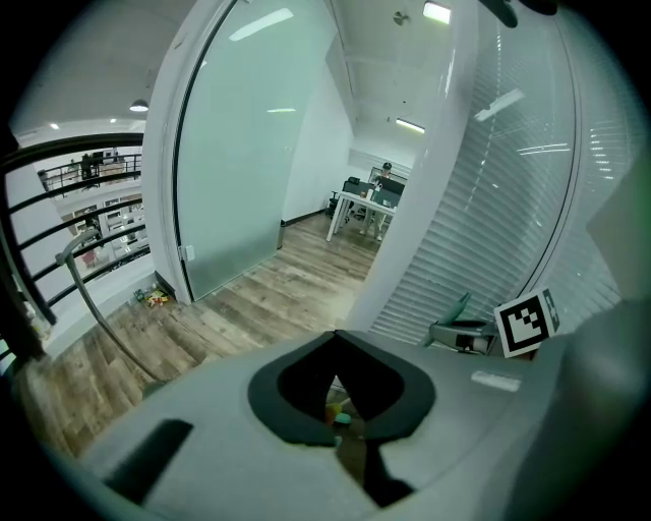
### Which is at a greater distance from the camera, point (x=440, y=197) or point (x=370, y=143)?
point (x=370, y=143)

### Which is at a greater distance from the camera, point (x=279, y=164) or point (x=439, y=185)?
point (x=279, y=164)

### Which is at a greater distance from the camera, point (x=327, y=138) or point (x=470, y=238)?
point (x=327, y=138)

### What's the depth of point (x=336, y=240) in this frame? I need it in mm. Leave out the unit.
2444

